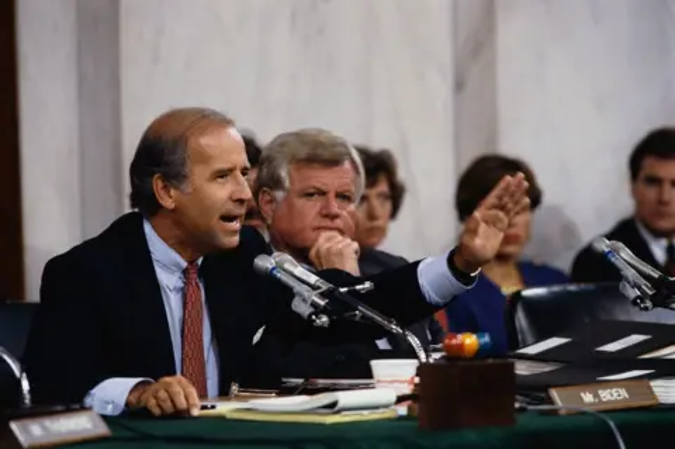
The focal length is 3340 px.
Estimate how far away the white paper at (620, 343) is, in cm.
691.8
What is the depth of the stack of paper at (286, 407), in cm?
582.8
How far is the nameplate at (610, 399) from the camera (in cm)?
589.8
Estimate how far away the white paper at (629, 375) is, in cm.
633.2
